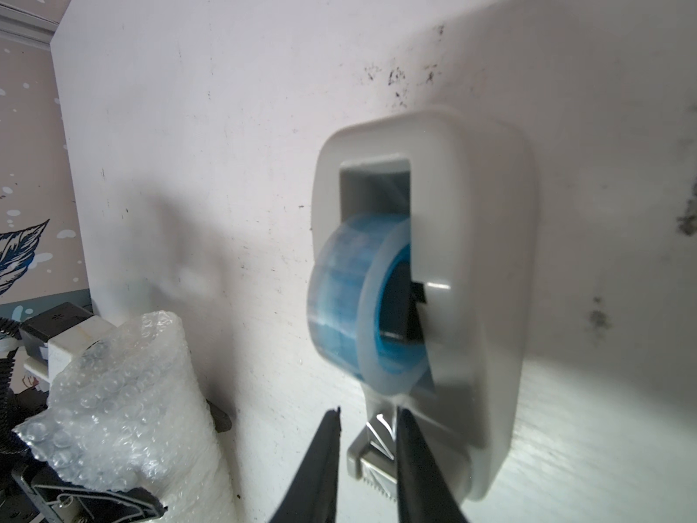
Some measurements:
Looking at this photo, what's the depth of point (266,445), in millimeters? Roughly 237 mm
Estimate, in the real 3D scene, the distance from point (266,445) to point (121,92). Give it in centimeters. Roughly 37 cm
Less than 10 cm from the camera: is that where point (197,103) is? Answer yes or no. No
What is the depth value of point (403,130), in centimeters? Roughly 7 cm
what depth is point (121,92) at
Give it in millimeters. Roughly 339 mm
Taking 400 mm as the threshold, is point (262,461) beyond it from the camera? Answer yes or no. No
